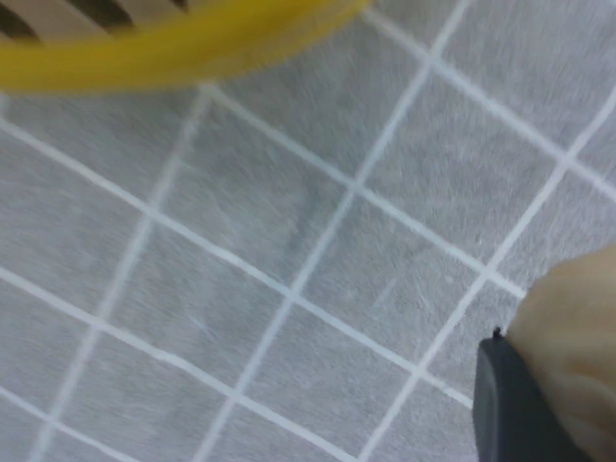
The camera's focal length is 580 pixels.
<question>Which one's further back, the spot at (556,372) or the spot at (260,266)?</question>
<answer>The spot at (260,266)</answer>
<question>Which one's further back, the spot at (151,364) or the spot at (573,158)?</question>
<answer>The spot at (151,364)</answer>
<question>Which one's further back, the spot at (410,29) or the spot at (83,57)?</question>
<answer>The spot at (410,29)</answer>
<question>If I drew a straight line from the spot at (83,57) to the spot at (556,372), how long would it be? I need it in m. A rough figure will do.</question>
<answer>0.09 meters</answer>
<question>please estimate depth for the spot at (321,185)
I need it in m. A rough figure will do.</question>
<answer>0.17 meters</answer>
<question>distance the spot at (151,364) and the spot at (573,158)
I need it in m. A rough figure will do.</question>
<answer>0.15 meters</answer>
